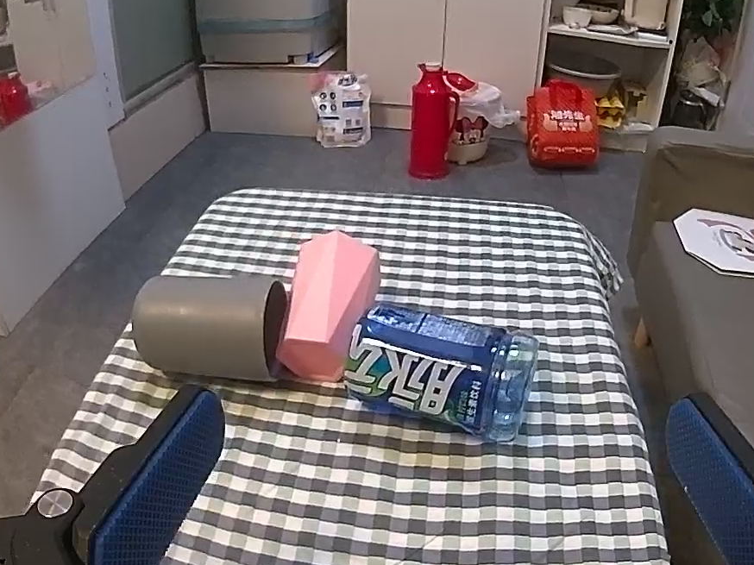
Query: Imagine walking toward the camera from a point far beyond both objects along its line of sight. Which would you reach second, the red flask or the blue-labelled plastic bottle at <439, 369>? Return JSON.
Result: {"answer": "the blue-labelled plastic bottle"}
Query: If the photo were a map with north at the top, would the red flask be north of the grey cup at <208, 327>? Return JSON.
Result: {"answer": "yes"}
Query: Which side of the grey cup at <208, 327>, right or left from the camera's view, can a gripper come in from sideways with no risk of bumping the pink cup at <327, 306>? Return JSON.
Result: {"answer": "left"}
Query: Suppose a depth sensor's output is colored so far things are bright and near things are dark. Which of the red flask or the blue-labelled plastic bottle at <439, 369> shows up brighter? Return JSON.
Result: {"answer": "the red flask"}
Query: A tight bounding box around the grey cup at <208, 327> must grow to also include the pink cup at <327, 306>. Which side edge has to be pushed outward, the left or right one? Return JSON.
Result: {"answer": "right"}
Query: Once the picture is rotated 180 degrees, which would have the larger top-origin y pixel value, the red flask or the grey cup at <208, 327>? Return JSON.
Result: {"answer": "the red flask"}
